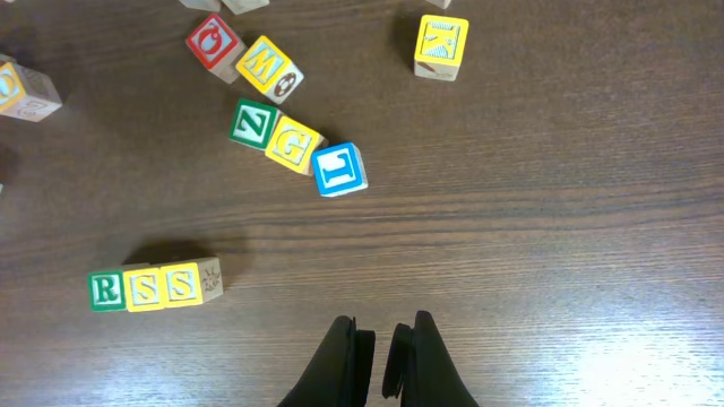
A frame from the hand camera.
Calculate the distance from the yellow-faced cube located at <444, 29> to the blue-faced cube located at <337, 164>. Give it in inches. 4.4
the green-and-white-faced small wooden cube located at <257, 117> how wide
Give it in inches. 1.2
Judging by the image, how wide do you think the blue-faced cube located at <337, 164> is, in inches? 1.3
